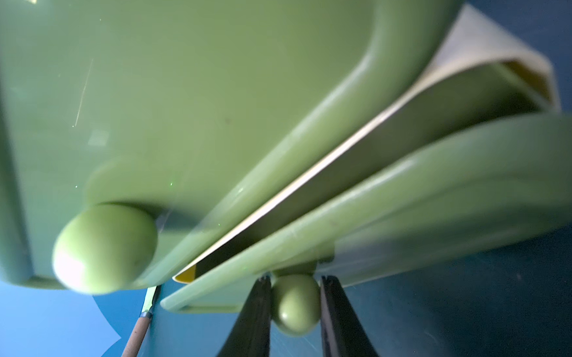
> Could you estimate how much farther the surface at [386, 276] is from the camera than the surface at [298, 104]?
by 6.9 centimeters
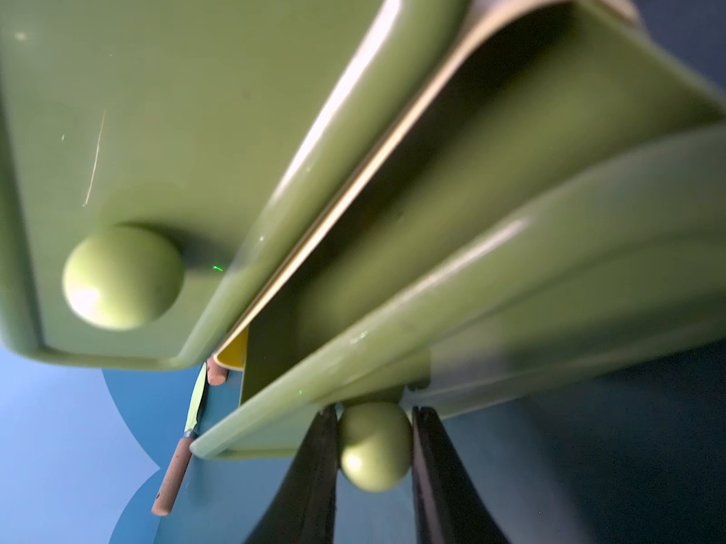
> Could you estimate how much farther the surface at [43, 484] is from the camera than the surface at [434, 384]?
by 41.0 centimeters
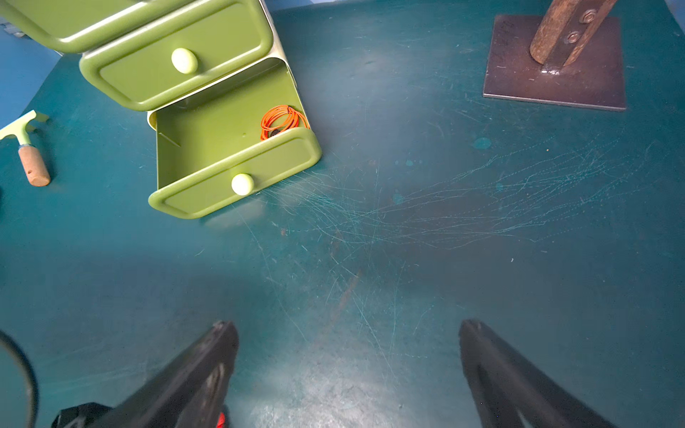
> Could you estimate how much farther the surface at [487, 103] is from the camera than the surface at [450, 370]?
by 9.6 centimeters
